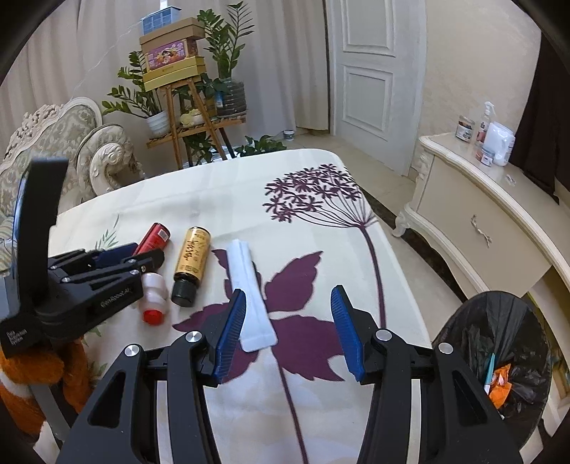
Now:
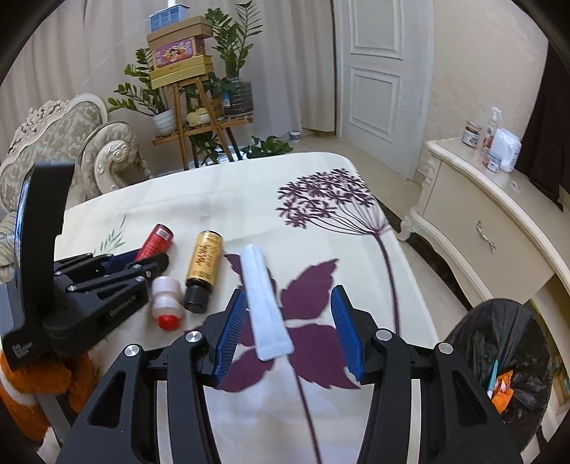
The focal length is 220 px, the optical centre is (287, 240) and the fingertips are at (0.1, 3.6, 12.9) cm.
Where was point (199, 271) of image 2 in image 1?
[186, 265]
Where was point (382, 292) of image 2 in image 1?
[368, 284]
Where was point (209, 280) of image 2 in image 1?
[196, 274]
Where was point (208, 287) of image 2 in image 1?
[195, 282]
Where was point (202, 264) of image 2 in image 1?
[189, 258]
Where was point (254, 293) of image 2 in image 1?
[238, 286]
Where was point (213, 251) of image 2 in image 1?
[201, 246]
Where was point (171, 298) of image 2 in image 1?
[155, 294]
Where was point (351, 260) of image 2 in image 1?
[336, 253]
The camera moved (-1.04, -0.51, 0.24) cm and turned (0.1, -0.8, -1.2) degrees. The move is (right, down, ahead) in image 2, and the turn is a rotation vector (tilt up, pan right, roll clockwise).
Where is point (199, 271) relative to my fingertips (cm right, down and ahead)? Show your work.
Match in image 1: (186, 265)
Lens distortion: too large to triangulate
Depth by eye ≈ 16.1 cm
Right of the camera ≈ -6.9 cm
Down from the camera ≈ 2.4 cm
From the fingertips = (right, down, depth) - fingertips = (-6.9, 2.4, 16.1) - (0.1, 3.6, 12.9) = (-7.0, -1.2, 3.2) cm
Would the fingertips close on that exact spot? no
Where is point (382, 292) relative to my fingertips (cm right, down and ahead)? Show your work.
Match in image 1: (368, 284)
Lens distortion: too large to triangulate
Depth by eye ≈ 15.4 cm
Right of the camera ≈ 7.3 cm
Down from the camera ≈ 4.0 cm
From the fingertips = (right, down, depth) - fingertips = (7.3, 4.0, 15.4) - (0.1, 3.6, 12.9) = (7.2, 0.4, 2.5) cm
Would the fingertips close on that exact spot? no
